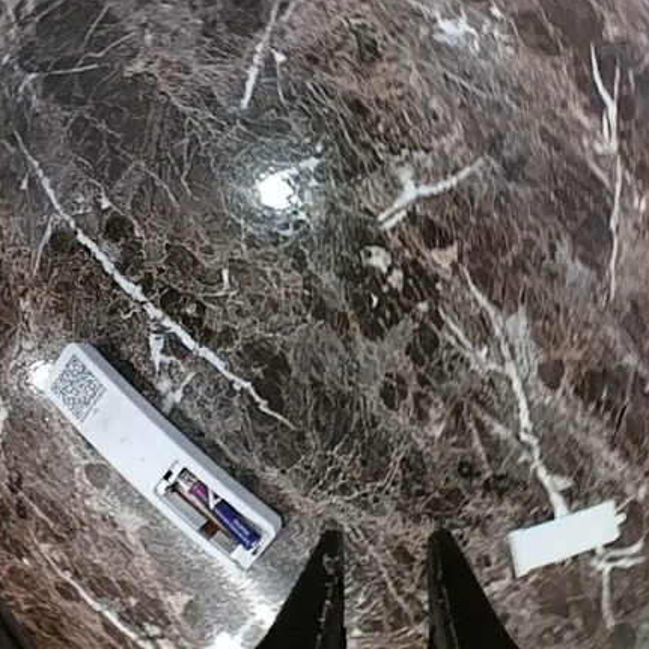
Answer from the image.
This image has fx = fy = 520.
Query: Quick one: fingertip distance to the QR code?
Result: 0.216 metres
